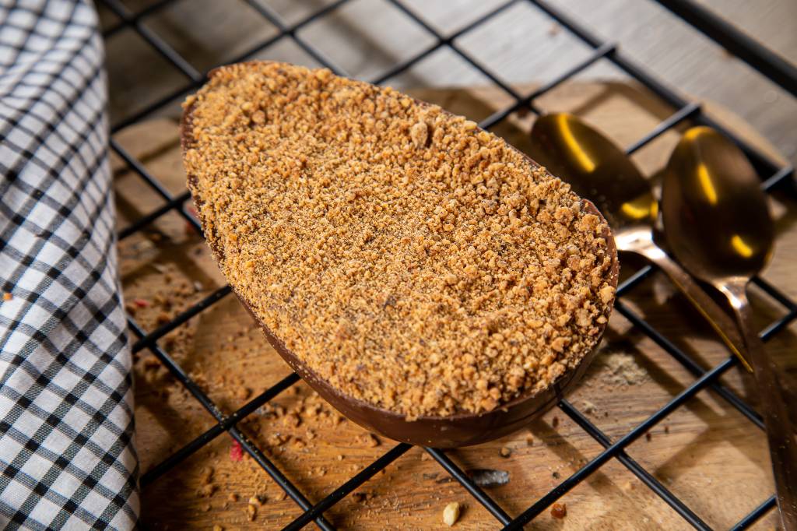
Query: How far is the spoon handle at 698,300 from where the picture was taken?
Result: 33.7 cm
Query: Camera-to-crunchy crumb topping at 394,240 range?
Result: 29.5 cm
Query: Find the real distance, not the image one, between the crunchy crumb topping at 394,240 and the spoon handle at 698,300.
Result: 10.1 cm
